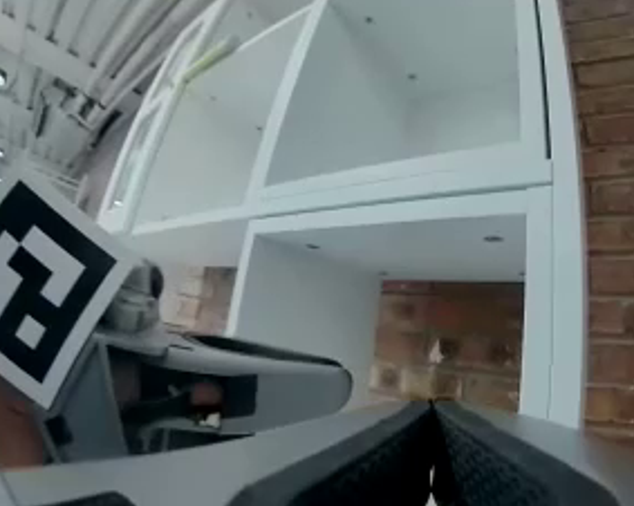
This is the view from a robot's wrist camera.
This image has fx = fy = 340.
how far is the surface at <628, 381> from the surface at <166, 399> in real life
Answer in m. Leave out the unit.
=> 0.464
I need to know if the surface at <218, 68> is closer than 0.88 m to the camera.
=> yes
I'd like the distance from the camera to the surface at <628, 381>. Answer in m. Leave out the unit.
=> 0.285
